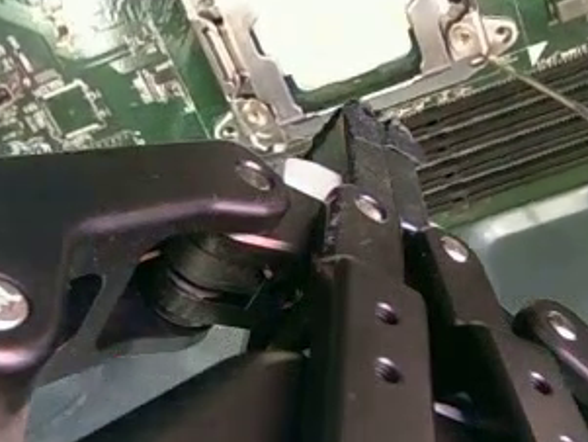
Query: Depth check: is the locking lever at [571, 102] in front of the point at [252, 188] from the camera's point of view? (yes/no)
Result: no
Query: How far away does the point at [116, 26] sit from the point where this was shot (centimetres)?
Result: roughly 24.1 centimetres
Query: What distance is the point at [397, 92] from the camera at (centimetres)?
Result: roughly 24.8 centimetres
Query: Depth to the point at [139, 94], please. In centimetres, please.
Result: roughly 25.3 centimetres
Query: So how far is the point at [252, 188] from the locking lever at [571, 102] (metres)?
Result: roughly 0.171 metres
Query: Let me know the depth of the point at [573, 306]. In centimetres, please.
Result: roughly 22.9 centimetres
